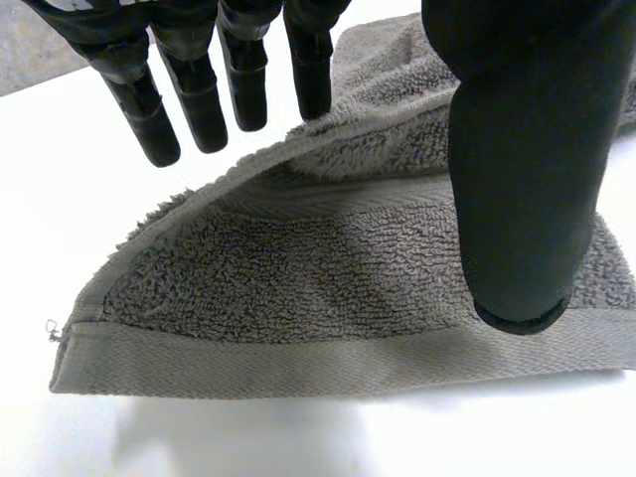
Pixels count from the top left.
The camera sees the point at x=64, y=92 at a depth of 53.1 cm.
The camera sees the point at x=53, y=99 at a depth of 52.1 cm.
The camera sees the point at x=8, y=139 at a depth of 47.0 cm.
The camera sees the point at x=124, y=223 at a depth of 40.3 cm.
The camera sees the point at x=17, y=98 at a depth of 53.5 cm.
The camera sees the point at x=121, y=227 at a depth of 40.0 cm.
